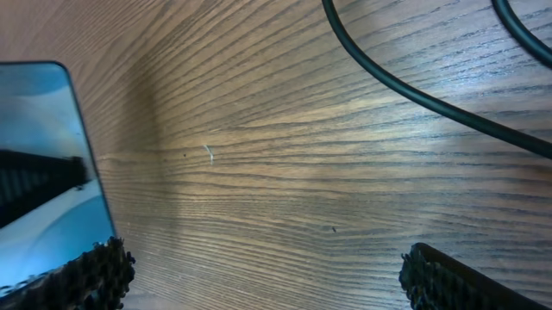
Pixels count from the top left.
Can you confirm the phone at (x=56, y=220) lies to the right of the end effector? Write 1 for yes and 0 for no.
0
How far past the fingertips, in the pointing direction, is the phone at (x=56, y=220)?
78 millimeters
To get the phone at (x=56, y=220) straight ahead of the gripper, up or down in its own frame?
down
